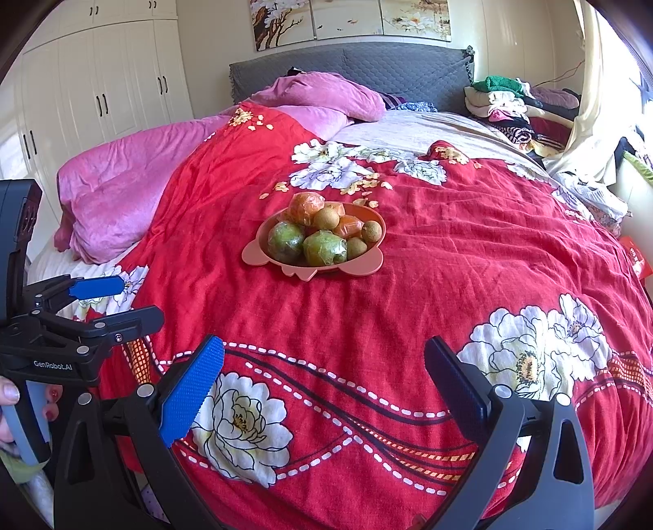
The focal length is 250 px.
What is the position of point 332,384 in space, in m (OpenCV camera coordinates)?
(0.006, 0.084, 0.168)

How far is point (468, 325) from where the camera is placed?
0.578ft

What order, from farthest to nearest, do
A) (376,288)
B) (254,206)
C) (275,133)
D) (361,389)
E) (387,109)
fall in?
(387,109) > (275,133) > (254,206) > (376,288) > (361,389)

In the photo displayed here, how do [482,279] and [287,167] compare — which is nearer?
[482,279]

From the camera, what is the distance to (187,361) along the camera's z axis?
0.278ft

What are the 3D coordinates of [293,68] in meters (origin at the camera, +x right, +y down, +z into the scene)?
(-0.237, -1.589, 1.502)

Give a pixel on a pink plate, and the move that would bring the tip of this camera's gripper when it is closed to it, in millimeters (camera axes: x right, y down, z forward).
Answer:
(255, 255), offset (-78, -52, 149)

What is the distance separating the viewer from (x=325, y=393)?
16.4 cm

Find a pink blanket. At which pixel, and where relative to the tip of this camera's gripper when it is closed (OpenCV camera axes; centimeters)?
(135, 184), offset (-37.3, -20.5, 24.3)

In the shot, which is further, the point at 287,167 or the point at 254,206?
the point at 287,167

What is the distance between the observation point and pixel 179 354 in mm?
192

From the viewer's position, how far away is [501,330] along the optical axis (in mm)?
164

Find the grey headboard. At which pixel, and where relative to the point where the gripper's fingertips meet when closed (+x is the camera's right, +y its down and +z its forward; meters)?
[367, 69], offset (0.354, -1.619, 1.372)

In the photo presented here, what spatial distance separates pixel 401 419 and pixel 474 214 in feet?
0.949

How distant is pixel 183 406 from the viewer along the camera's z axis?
0.070 metres

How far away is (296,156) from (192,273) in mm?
399

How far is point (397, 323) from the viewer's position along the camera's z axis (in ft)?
0.640

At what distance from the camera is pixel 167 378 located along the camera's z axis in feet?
0.240

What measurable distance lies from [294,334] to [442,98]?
2.106 meters

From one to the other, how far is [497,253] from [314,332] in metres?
0.225
